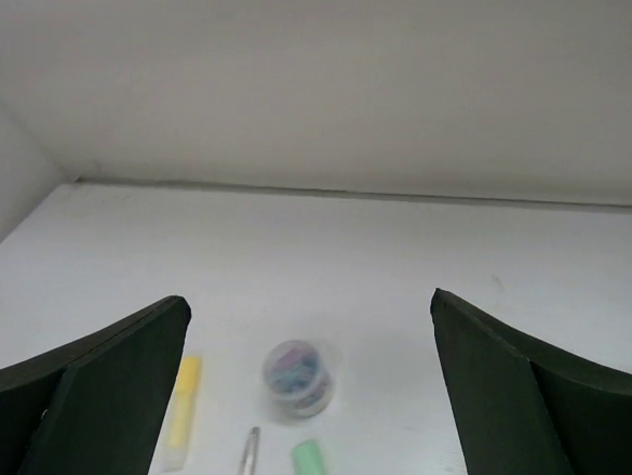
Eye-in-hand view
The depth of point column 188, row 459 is 16.4 inches.
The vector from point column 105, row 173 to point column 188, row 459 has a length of 24.6 inches.
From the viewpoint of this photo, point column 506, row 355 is 3.5 inches away.
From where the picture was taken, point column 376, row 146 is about 22.3 inches away.
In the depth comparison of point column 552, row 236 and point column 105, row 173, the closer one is point column 552, row 236.
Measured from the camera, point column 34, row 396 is 2.8 inches away.
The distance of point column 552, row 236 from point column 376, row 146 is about 9.5 inches.
